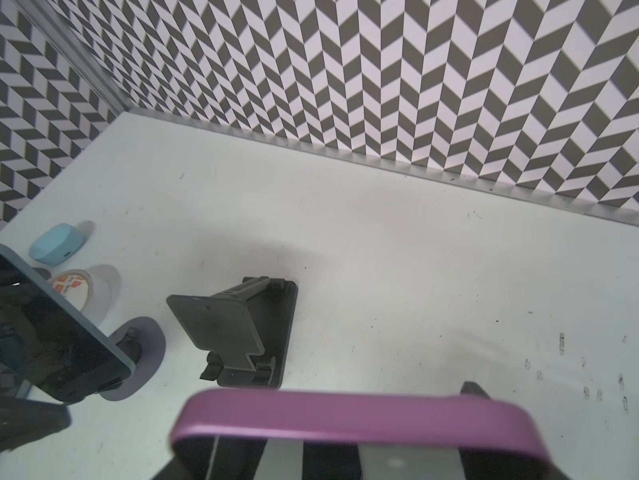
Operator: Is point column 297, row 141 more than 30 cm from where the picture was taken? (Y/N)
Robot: Y
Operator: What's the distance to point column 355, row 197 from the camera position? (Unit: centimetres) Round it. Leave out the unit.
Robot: 38
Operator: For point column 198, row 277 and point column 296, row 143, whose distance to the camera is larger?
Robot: point column 296, row 143
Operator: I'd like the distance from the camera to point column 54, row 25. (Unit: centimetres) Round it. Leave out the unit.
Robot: 50
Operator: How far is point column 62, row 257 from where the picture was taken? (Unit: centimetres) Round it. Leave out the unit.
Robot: 42
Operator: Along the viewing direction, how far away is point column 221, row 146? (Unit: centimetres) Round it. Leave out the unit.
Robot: 49
